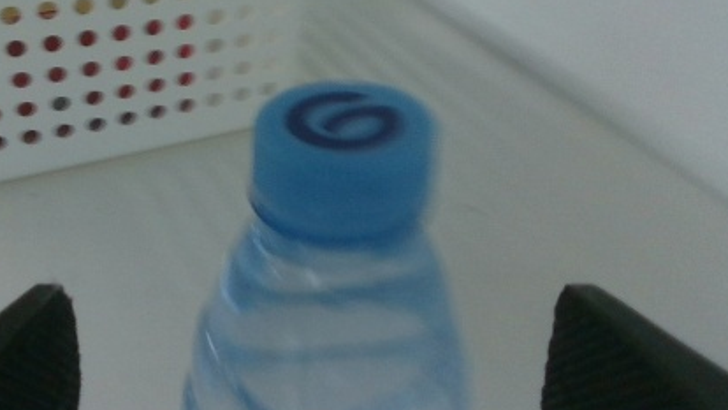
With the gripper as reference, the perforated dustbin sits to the left.
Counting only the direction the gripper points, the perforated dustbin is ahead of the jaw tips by 228 millimetres.
